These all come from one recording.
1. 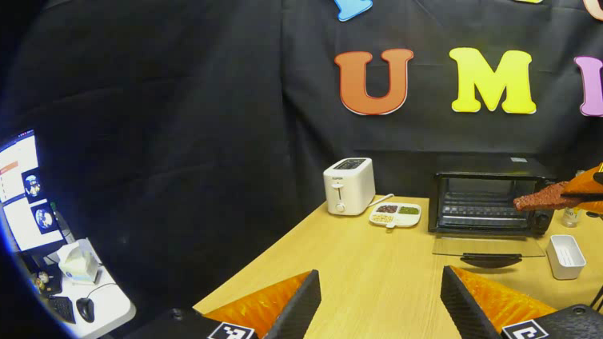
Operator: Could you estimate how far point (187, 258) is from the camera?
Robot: Around 84cm.
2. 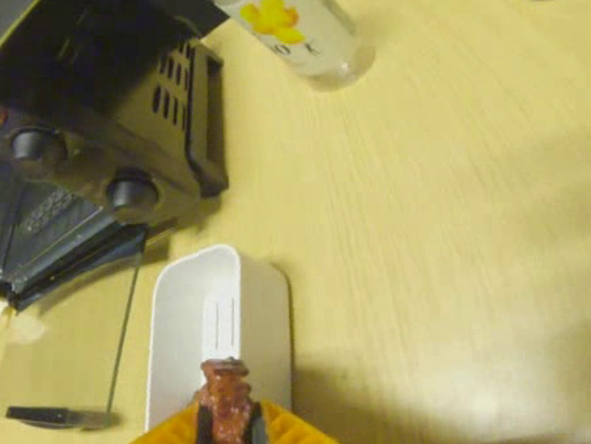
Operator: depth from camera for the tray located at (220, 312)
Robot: Around 24cm.
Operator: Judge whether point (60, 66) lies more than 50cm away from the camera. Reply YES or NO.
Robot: NO.
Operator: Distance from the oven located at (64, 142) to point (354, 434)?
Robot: Around 23cm.
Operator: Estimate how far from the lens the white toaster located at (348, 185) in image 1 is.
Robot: Around 75cm.
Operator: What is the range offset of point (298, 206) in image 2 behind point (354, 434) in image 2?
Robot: Around 9cm.
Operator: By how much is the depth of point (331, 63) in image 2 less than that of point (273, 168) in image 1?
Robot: 79cm.
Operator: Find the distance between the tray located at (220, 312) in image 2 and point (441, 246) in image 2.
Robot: Around 13cm.
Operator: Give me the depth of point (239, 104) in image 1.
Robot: Around 92cm.
